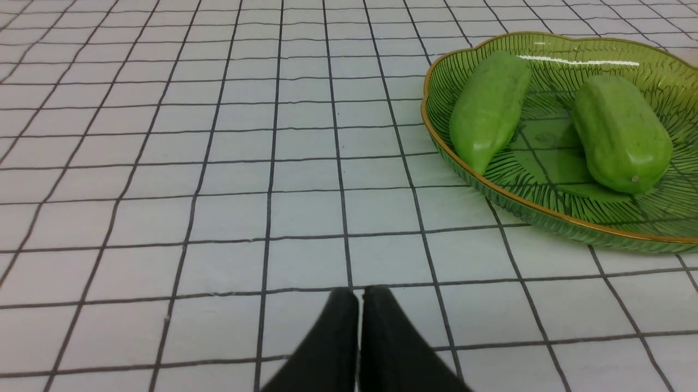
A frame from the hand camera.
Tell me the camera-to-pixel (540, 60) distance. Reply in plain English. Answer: From the viewpoint of this photo, pixel (540, 60) is 424 mm away.
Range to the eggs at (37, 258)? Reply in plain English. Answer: I can't find the eggs in this picture.
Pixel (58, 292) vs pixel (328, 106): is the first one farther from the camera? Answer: no
